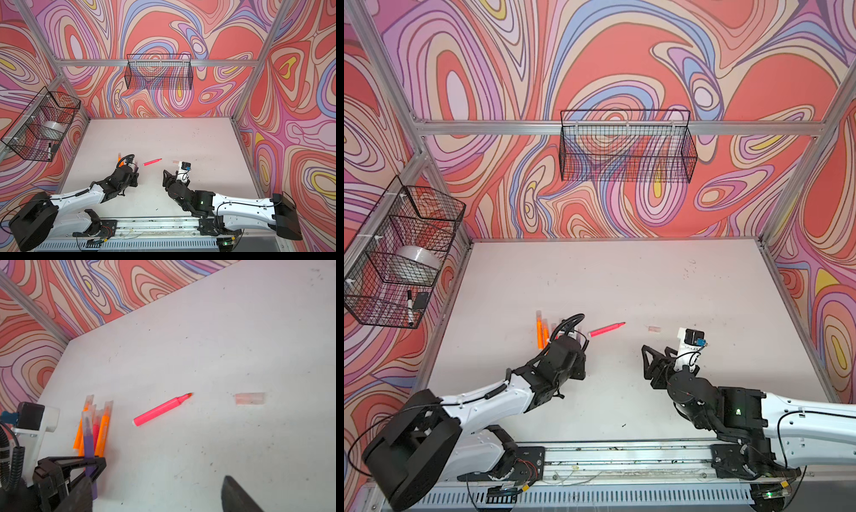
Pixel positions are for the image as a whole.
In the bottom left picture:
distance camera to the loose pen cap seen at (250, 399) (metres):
0.270
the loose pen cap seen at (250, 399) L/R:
right
